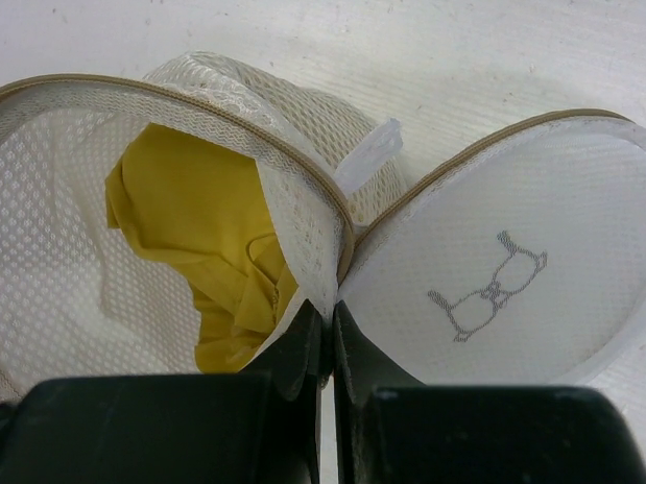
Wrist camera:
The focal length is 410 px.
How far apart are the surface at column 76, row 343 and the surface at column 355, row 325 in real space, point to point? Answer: 0.149 metres
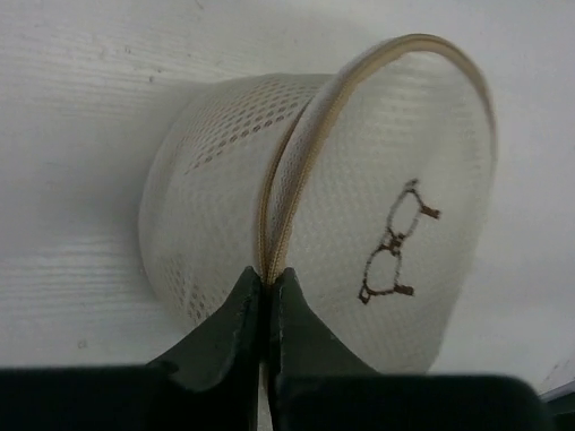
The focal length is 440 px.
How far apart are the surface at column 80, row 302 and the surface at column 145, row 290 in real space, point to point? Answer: 0.033 metres
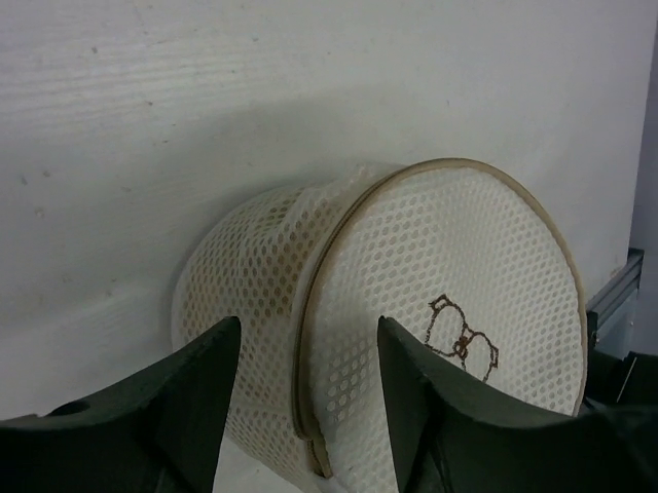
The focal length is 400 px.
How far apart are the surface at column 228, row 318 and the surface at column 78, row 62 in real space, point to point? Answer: 0.126 metres
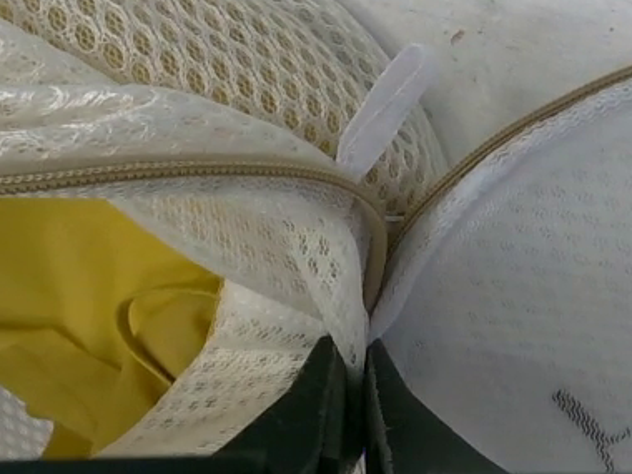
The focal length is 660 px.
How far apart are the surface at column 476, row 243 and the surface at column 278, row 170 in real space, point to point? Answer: 0.055 metres
